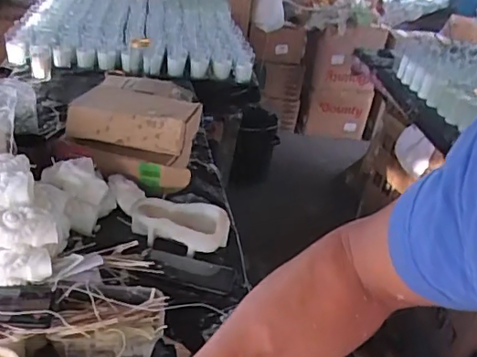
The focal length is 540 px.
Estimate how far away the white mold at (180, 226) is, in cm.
101.4
